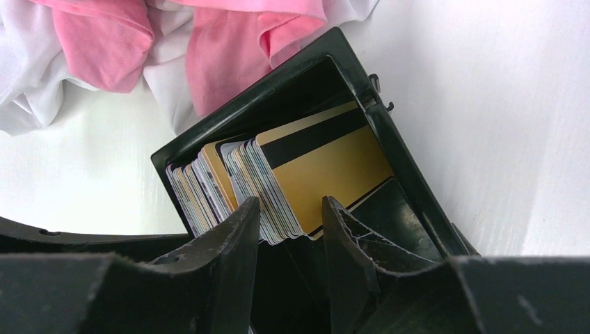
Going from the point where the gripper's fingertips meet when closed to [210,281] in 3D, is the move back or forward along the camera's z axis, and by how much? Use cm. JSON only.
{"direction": "back", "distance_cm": 9.1}

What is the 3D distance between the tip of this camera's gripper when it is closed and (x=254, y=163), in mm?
27

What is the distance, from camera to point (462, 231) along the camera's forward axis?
198 mm

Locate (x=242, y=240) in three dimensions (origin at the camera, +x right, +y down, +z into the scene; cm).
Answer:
(-1.6, 2.3, 9.4)

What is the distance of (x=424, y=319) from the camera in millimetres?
40

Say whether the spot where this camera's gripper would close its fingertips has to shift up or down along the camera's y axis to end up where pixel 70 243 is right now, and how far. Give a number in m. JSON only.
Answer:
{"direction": "down", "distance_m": 0.021}

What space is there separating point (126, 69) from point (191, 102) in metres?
0.058

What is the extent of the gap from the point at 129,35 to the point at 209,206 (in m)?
0.145

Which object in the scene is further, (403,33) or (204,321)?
(403,33)

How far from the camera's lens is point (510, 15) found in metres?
0.179

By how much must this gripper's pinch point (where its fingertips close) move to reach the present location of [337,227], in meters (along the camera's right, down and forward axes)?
(0.016, 0.003, -0.048)

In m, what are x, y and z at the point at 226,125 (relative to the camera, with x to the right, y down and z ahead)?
(-0.036, -0.023, 0.160)

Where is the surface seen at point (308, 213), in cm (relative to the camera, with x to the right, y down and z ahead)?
(0.8, 2.3, 15.5)

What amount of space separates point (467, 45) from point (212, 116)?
162mm

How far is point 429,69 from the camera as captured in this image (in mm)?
194

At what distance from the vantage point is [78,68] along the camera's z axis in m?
0.215

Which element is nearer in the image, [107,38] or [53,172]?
[107,38]

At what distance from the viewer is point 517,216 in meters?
0.188

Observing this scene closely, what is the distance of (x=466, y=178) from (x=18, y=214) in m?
0.427

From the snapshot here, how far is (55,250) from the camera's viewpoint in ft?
0.484

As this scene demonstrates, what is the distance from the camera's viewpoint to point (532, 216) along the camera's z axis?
186mm

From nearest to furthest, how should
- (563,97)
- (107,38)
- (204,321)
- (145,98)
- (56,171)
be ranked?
(204,321) → (563,97) → (107,38) → (145,98) → (56,171)

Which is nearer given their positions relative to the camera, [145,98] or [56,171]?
[145,98]

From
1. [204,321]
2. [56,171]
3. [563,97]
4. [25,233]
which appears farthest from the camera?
[56,171]

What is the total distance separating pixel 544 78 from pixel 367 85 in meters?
0.123

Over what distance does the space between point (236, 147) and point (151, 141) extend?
141mm

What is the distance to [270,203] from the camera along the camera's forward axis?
15.3 cm
